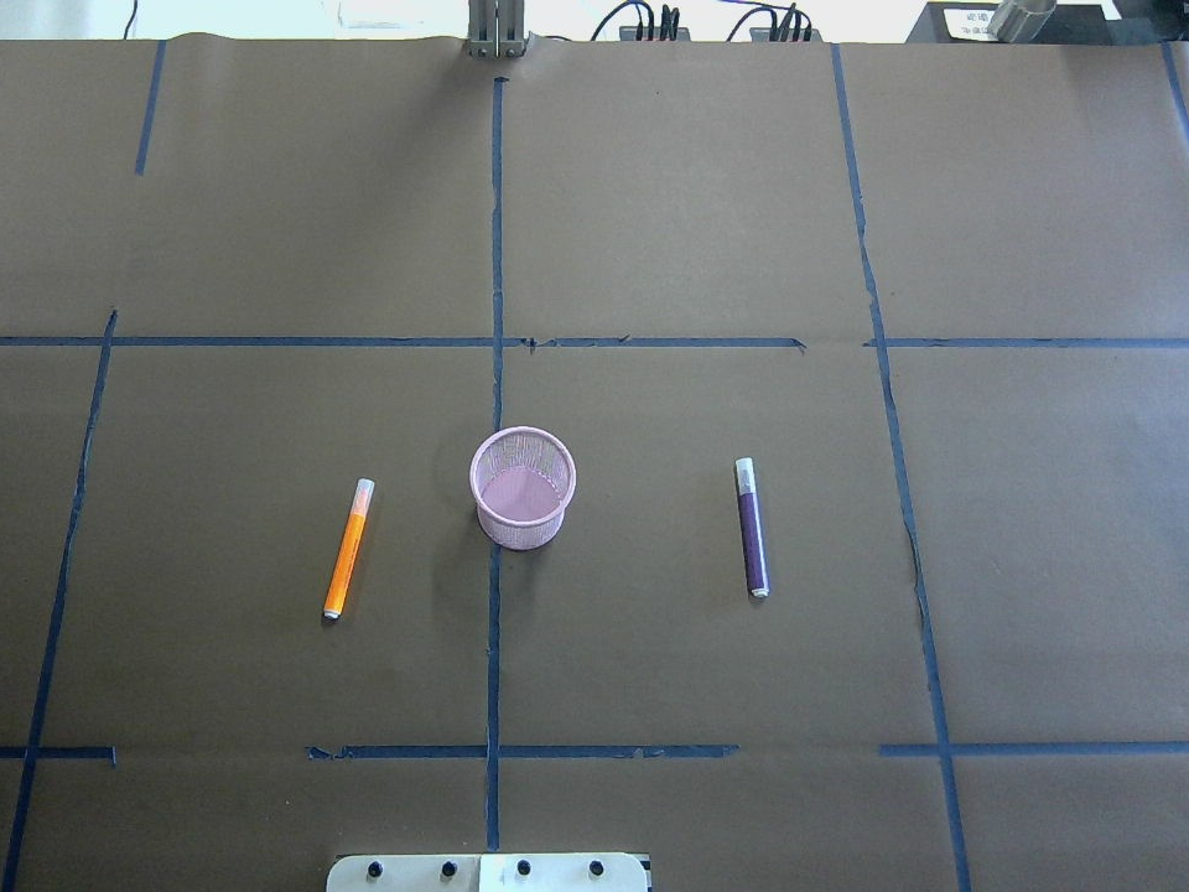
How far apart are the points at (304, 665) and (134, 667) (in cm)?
15.2
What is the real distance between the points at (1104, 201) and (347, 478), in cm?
89.2
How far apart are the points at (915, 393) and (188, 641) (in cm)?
75.0
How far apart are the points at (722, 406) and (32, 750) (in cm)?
71.0
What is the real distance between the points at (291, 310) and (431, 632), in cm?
36.8
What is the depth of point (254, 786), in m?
0.744
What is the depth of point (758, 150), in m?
0.986
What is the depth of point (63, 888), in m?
0.714
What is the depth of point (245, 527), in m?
0.828
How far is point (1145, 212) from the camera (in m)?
0.967
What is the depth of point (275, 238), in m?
0.941
